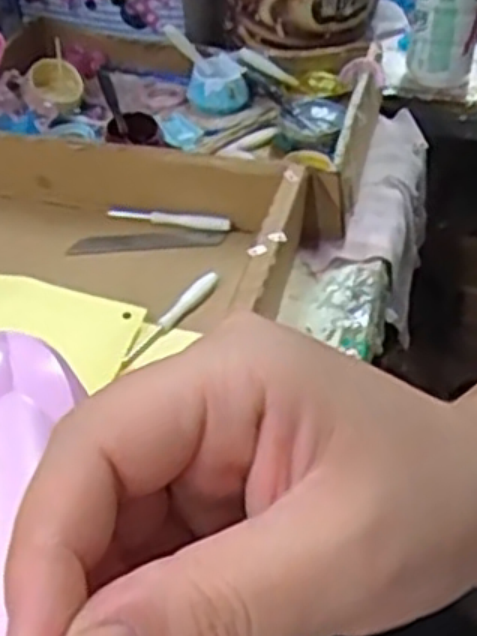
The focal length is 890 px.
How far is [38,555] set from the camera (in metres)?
0.15

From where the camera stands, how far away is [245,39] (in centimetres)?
68.6

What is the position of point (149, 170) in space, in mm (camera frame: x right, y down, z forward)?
(-57, -94, 556)

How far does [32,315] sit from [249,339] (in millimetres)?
325

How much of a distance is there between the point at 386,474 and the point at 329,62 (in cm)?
55.1

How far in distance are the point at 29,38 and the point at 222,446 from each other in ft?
1.94

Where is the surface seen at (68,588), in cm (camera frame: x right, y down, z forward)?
(-2.8, 4.5, 15.1)

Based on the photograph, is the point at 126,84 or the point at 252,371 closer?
the point at 252,371

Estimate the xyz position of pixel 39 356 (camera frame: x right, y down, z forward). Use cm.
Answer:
(-5.6, 1.1, 24.9)

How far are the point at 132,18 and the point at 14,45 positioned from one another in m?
0.10

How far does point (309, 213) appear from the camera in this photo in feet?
1.79

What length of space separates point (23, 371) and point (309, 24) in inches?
19.70

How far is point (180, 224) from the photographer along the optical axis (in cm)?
55.8

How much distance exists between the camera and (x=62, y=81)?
0.67m

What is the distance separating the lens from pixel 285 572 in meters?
0.16

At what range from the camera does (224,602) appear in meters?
0.16

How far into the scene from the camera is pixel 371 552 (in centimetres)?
16.7

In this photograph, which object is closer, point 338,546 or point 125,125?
point 338,546

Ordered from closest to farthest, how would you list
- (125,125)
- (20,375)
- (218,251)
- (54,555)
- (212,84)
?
1. (54,555)
2. (20,375)
3. (218,251)
4. (125,125)
5. (212,84)

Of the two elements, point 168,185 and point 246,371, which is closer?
point 246,371

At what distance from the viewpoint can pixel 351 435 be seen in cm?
17.6

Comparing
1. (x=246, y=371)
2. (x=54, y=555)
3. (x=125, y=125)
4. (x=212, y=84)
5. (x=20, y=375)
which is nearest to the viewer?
(x=54, y=555)

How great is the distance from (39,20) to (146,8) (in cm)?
9.8
